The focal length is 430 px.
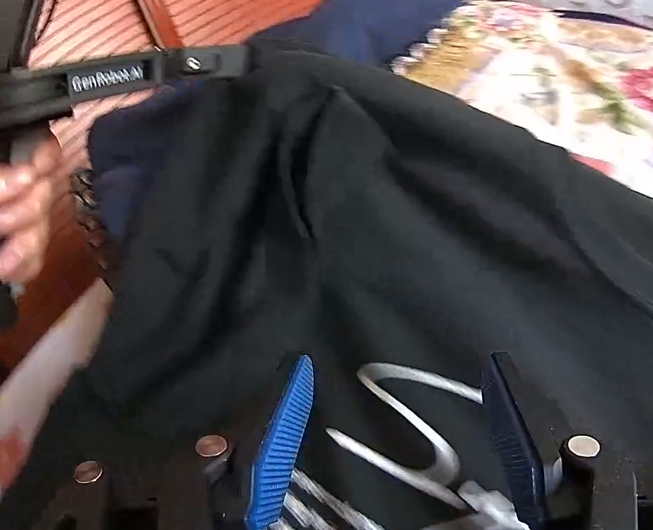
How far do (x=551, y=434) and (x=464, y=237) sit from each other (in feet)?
0.535

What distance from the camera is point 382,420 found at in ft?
0.611

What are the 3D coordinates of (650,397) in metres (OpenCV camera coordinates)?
(0.134, 0.057, 0.143)

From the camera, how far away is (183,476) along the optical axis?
7.1 cm

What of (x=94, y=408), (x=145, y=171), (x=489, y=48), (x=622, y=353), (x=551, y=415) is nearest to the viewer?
(x=551, y=415)

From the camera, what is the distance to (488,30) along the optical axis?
1.003m

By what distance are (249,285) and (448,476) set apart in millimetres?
142

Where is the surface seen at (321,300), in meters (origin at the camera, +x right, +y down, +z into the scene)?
(-0.003, 0.018, 0.231)

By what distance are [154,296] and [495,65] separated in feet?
3.063

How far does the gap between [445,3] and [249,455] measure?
12.02 inches

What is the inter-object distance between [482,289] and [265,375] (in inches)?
4.52

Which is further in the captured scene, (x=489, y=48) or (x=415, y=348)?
(x=489, y=48)

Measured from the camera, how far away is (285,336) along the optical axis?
0.732ft

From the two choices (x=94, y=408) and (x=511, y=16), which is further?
(x=511, y=16)

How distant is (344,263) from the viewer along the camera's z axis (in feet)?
0.776

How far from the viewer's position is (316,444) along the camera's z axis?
0.188m

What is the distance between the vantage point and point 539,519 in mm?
58

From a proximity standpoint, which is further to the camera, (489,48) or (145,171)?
(489,48)

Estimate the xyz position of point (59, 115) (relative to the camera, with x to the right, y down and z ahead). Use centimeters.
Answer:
(-11.9, -6.3, 15.9)

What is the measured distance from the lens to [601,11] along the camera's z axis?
4.567ft

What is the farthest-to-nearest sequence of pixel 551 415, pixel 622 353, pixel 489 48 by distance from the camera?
pixel 489 48
pixel 622 353
pixel 551 415

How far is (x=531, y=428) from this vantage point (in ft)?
0.248

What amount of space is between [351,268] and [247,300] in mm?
58
